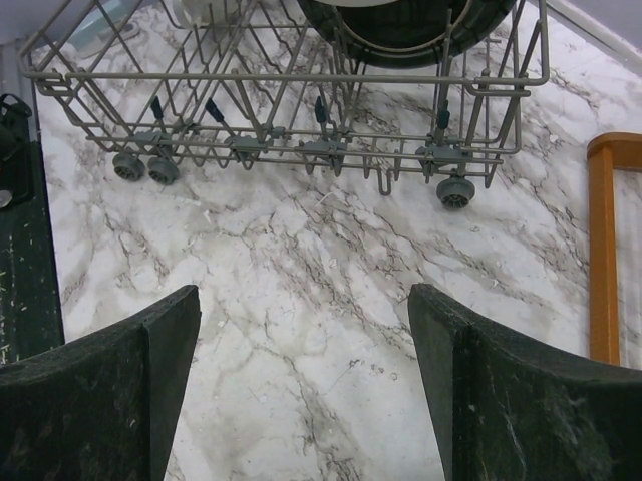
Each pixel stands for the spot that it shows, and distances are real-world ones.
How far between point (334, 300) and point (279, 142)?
0.708ft

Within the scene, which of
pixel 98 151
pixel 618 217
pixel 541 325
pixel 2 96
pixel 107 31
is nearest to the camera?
pixel 541 325

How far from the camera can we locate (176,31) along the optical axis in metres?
0.63

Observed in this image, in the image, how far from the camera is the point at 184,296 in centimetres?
13.0

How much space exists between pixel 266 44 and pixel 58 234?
1.253ft

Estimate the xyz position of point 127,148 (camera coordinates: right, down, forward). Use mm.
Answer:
(-229, -110, 460)

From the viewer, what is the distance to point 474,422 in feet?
0.29

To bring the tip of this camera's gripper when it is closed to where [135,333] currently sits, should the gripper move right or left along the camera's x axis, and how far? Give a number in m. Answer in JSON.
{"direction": "left", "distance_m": 0.039}

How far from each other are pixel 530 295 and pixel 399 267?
0.388ft

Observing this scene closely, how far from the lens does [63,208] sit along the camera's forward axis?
477 mm

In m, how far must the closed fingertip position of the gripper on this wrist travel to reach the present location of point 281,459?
0.23

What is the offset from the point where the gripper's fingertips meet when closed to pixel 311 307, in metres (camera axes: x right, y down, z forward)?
(-0.004, 0.043, 0.225)

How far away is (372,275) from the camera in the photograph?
382 millimetres

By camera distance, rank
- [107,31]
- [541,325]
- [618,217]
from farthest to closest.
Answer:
[107,31], [618,217], [541,325]

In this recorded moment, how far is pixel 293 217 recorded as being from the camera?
42.6cm

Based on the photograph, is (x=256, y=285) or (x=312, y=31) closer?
(x=256, y=285)

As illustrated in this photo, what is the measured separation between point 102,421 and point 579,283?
0.39m

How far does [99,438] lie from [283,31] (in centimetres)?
62.4

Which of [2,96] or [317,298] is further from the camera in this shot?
[2,96]

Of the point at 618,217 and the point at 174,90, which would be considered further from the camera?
the point at 174,90

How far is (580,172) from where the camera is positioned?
0.41m

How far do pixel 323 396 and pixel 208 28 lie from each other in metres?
0.52

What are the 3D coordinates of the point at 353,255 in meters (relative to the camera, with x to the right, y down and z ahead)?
(0.031, 0.013, 0.395)

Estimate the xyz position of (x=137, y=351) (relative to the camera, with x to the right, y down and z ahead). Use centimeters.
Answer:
(-4.5, 2.7, 9.6)

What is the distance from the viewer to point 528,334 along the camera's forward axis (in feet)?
1.10

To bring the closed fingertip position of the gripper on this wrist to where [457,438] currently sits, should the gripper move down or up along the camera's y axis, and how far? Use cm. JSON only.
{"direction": "down", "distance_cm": 3.2}

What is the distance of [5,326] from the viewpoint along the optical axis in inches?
16.03
